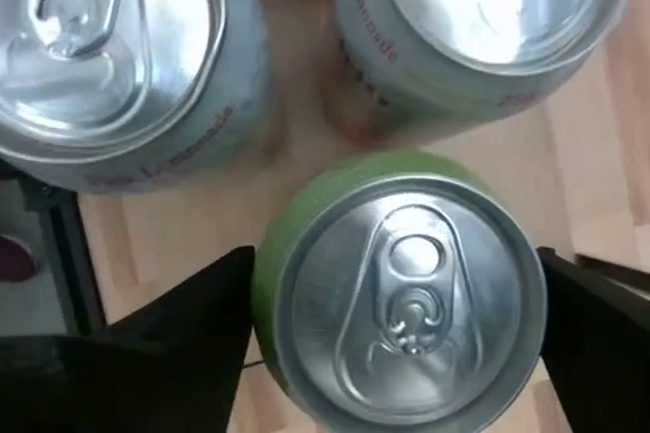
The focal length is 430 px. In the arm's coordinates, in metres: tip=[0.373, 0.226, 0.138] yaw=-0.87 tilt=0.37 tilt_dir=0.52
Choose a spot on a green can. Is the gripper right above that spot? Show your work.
Green can: at (400, 292)
Going straight down, the gripper lands at: (395, 268)
Error right in the image ≈ -0.005 m
Error up in the image ≈ 0.000 m
Image right, in the arm's axes = (cos(yaw), sin(yaw)) = (cos(-0.87), sin(-0.87)) = (0.645, -0.764)
Image up, in the arm's axes = (-sin(yaw), cos(yaw)) = (0.764, 0.645)
Move = error right * image right + error up * image up = -0.005 * (0.645, -0.764) + 0.000 * (0.764, 0.645) = (-0.003, 0.004) m
Target = tip + move = (0.373, 0.226) + (-0.003, 0.004) = (0.370, 0.230) m
Distance to move = sqrt((-0.003)^2 + 0.004^2) = 0.005 m
Lined up (within 0.02 m)? 0.005 < 0.02, so yes
